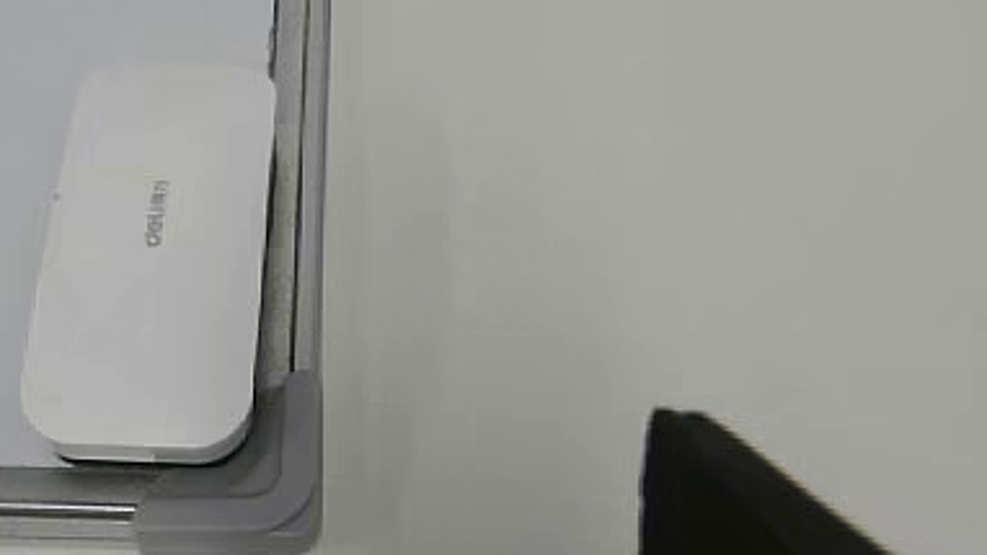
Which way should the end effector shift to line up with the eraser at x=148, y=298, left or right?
Left.
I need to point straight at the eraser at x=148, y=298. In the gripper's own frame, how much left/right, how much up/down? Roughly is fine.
Left: 4 centimetres; down: 8 centimetres.
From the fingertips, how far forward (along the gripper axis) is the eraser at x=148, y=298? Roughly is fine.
21 centimetres.
